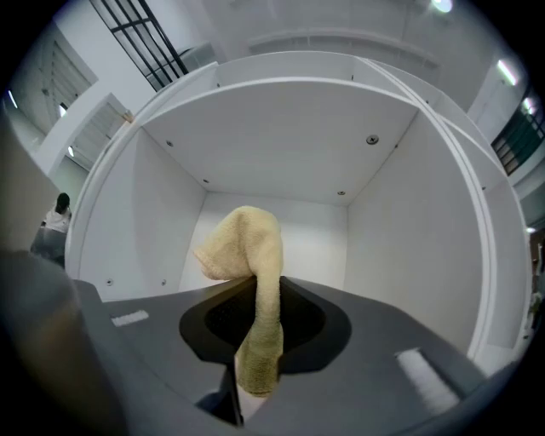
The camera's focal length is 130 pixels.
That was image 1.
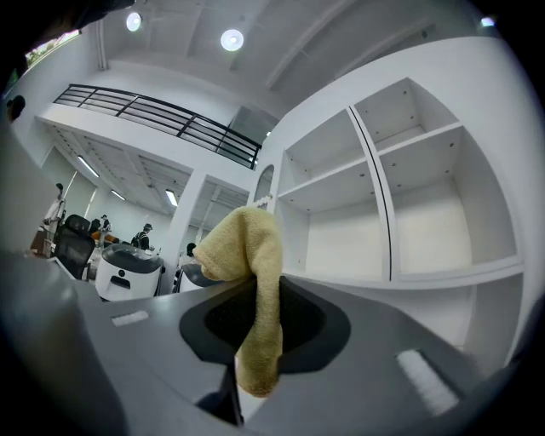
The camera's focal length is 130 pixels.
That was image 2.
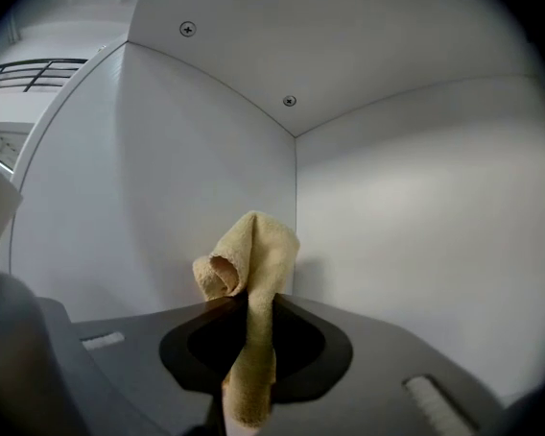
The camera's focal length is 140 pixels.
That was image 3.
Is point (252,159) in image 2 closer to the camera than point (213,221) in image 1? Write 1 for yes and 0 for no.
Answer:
0
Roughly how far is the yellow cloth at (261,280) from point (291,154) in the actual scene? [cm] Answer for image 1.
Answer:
16.4 cm
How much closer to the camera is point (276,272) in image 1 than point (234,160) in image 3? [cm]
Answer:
2.3 cm
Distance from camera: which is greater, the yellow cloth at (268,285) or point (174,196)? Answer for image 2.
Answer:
Point (174,196)
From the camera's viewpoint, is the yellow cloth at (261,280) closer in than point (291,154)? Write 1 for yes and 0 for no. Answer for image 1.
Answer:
1
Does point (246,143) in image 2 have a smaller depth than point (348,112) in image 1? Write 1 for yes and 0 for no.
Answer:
0
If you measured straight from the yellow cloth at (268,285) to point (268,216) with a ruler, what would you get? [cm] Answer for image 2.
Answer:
5.9 cm
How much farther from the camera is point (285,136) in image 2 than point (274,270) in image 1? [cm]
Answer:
127.7 cm
